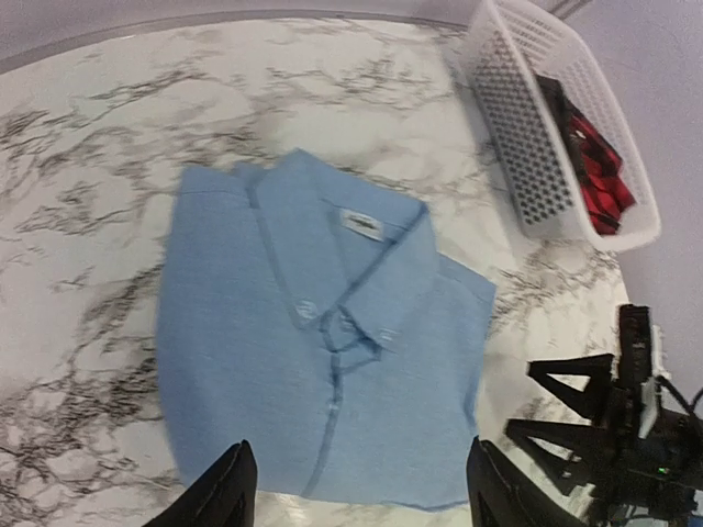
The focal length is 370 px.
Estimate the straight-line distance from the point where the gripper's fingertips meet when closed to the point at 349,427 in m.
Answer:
0.15

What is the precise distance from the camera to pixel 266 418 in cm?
20.9

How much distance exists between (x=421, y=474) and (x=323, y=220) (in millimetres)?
204

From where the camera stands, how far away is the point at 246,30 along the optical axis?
303 millimetres

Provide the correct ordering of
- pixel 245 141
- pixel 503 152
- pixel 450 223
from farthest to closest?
pixel 503 152 > pixel 450 223 > pixel 245 141

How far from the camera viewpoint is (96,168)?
0.734ft

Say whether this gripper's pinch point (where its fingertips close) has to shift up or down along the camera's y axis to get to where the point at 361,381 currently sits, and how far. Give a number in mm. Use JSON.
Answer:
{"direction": "down", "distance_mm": 22}

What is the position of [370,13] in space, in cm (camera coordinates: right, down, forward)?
(1.5, -31.9, 38.5)

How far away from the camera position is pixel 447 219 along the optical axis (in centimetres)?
35.6

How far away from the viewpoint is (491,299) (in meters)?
0.34

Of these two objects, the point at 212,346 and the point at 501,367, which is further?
the point at 501,367

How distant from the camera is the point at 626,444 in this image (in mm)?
196

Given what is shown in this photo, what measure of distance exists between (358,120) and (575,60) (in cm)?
41.7

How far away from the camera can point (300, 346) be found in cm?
22.6

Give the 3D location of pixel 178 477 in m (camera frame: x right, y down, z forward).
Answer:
(-0.125, 0.143, 0.209)

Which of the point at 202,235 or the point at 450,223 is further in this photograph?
the point at 450,223

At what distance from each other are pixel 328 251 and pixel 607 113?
1.631 feet

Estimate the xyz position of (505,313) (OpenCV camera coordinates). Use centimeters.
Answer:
(15.5, 4.5, 36.7)

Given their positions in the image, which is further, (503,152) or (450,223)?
(503,152)

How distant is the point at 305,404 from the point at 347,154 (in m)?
0.21

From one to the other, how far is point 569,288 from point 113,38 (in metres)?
0.58

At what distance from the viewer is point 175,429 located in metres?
0.20

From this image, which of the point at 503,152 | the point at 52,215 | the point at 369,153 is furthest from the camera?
the point at 503,152

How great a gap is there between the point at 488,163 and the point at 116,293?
0.40 metres

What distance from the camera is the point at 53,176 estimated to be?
0.21 m

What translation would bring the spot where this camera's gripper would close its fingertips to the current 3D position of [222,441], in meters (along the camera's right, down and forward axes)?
(-0.083, 0.050, 0.104)

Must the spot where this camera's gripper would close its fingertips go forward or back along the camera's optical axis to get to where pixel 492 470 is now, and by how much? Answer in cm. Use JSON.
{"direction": "back", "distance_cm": 2.0}
